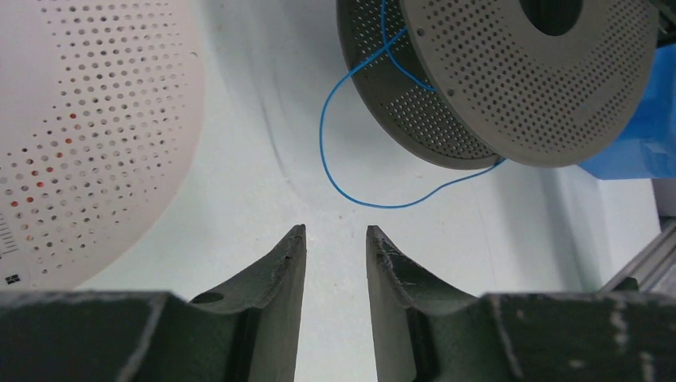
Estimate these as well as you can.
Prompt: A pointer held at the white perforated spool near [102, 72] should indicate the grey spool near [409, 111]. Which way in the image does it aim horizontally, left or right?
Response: right

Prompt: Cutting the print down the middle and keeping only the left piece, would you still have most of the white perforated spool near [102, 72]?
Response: yes

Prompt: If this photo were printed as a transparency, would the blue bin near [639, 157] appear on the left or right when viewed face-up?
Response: right

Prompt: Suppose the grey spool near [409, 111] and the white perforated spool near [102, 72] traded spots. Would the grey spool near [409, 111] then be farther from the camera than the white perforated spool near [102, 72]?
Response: no

